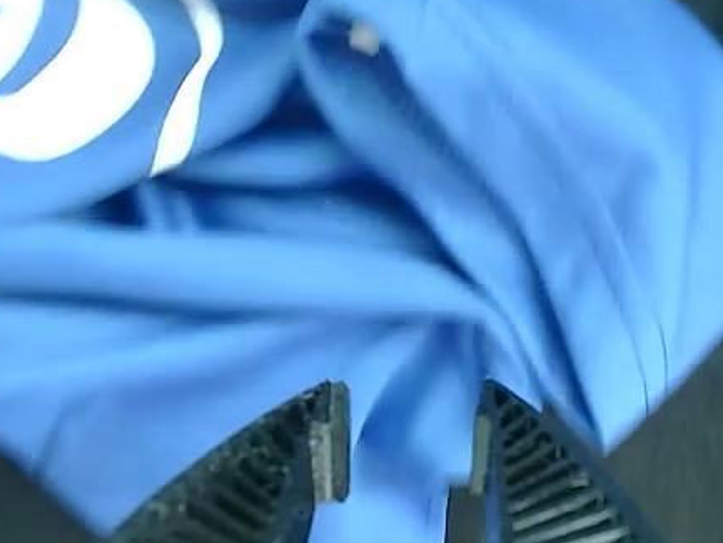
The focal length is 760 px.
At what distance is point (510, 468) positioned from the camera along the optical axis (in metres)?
0.107

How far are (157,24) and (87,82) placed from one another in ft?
0.064

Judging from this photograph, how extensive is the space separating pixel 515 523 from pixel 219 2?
12.2 centimetres

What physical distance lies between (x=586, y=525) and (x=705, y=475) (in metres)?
0.124

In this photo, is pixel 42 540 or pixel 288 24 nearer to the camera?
pixel 288 24

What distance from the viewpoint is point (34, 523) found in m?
0.205

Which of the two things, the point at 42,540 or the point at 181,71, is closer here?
the point at 181,71

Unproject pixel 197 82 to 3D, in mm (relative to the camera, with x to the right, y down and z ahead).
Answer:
(-35, -40, 163)

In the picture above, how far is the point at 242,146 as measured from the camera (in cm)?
16.7

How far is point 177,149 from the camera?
164 mm

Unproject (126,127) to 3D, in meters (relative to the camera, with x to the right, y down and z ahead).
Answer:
(-0.050, -0.031, 0.164)

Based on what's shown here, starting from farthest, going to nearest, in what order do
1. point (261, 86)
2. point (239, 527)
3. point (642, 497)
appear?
point (642, 497), point (261, 86), point (239, 527)

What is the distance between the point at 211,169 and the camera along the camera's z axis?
168mm

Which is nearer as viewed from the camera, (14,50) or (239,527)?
(239,527)

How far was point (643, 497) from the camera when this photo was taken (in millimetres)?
202

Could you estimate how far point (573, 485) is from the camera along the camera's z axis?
0.337 ft

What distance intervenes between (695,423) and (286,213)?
0.119 metres

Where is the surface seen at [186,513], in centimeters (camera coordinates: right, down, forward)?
(-2.3, 3.1, 9.8)

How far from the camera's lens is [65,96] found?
0.543 feet

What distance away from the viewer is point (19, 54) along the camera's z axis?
16.8 cm

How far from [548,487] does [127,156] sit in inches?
4.40

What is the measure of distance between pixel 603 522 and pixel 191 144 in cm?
11.2

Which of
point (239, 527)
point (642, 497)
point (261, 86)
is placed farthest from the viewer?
point (642, 497)
